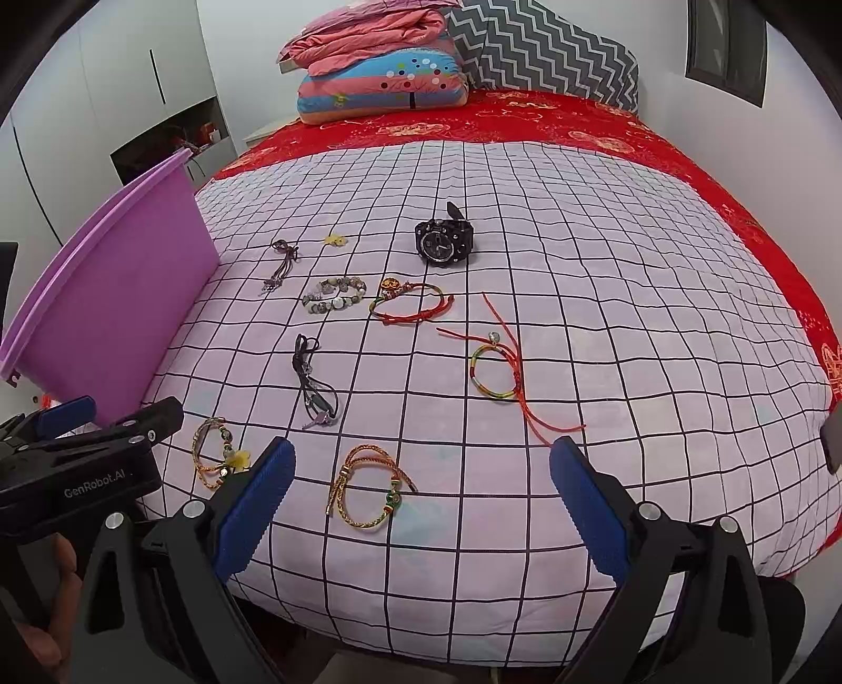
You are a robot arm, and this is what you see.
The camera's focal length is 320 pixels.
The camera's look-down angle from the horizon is 51°.
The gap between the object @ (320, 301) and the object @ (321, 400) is 3.7 centimeters.
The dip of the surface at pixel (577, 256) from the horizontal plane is 0°.
